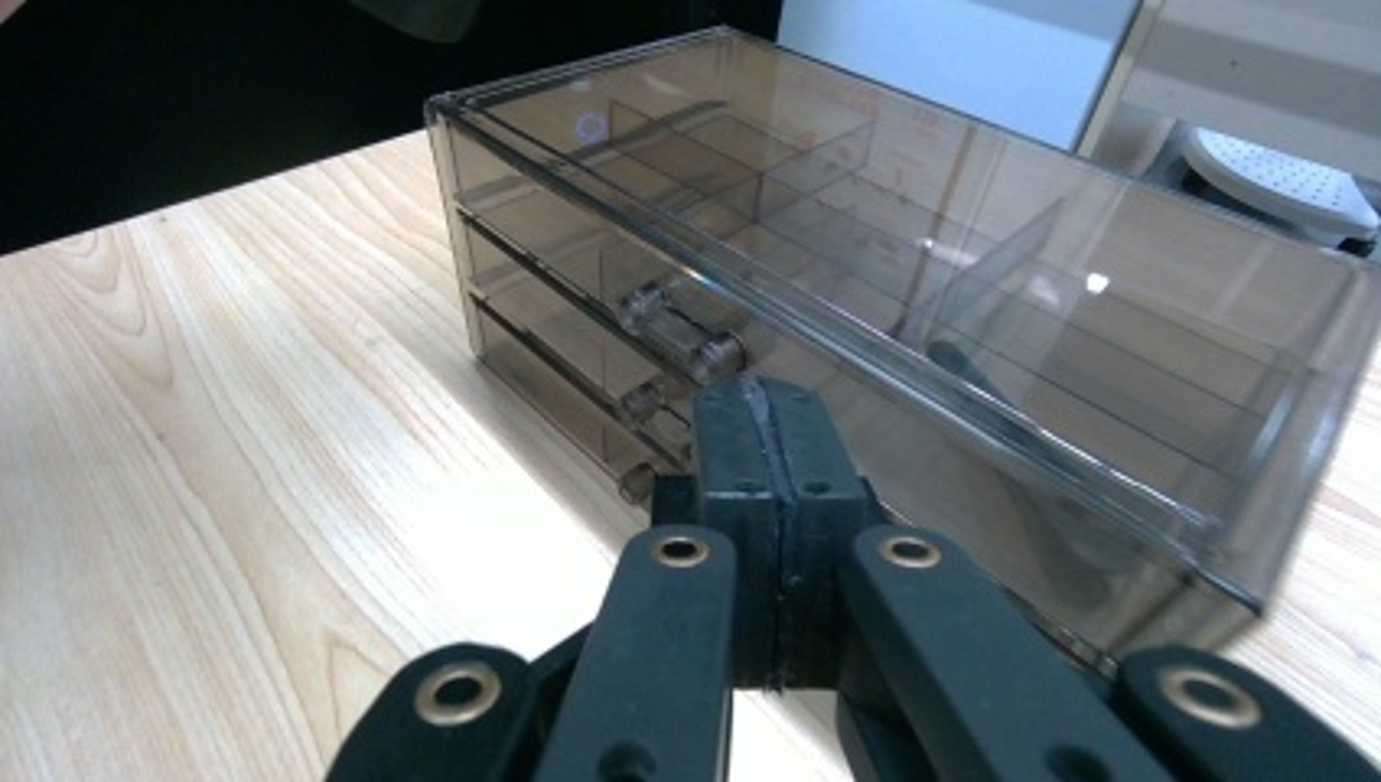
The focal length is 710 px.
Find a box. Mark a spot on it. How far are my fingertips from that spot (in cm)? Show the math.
Where the fingertips would meet: at (745, 431), depth ≈ 11.2 cm
Box: at (1079, 350), depth ≈ 23.7 cm
Forward = object depth - fingertip depth = 23.7 - 11.2 = 12.5 cm
Right of the fingertips ≈ 12.2 cm
Down from the fingertips ≈ -2.0 cm
Distance = √(forward² + right² + down²) = √(12.5² + 12.2² + (-2.0)²) = 17.6 cm
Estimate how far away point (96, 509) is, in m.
0.229
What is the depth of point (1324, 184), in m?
1.392
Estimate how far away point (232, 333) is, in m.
0.291
